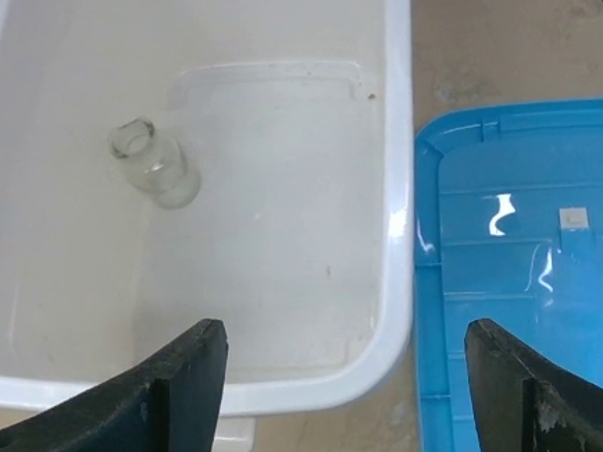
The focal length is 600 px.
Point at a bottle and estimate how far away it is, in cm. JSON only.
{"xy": [161, 174], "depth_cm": 42.7}
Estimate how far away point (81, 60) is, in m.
0.392
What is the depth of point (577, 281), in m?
0.426
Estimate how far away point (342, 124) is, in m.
0.488
